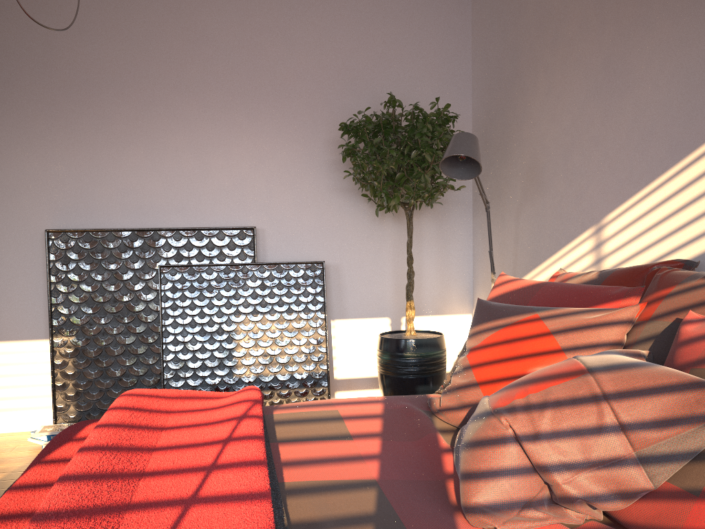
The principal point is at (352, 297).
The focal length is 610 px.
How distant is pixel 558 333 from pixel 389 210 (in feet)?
6.86

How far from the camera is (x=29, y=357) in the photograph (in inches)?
148

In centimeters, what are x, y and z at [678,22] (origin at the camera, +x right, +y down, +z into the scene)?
(120, -101, 224)

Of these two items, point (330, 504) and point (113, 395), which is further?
point (113, 395)

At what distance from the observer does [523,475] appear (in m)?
1.27

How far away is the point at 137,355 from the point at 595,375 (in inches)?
121

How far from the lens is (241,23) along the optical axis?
386cm

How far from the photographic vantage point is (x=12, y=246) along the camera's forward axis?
3702 millimetres

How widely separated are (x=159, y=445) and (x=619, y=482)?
1122 mm

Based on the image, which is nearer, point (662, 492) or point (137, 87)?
point (662, 492)

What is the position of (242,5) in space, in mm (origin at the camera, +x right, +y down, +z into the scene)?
(-693, -1848, 3847)

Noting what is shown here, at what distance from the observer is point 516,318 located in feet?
6.79

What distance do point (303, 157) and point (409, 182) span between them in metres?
0.76

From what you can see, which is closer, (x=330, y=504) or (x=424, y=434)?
(x=330, y=504)

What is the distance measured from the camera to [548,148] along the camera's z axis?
319 centimetres

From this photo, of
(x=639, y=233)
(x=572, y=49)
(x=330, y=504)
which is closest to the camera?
(x=330, y=504)

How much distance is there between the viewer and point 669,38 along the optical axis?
7.50 feet

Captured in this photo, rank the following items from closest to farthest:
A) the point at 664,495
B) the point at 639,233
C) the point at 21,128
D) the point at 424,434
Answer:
1. the point at 664,495
2. the point at 424,434
3. the point at 639,233
4. the point at 21,128

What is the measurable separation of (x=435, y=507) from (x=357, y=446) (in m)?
0.41

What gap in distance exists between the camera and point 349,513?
129cm

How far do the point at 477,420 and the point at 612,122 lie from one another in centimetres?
181

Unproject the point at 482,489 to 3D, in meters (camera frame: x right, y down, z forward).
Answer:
(0.27, 0.40, 1.26)

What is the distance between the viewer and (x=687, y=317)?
163 cm
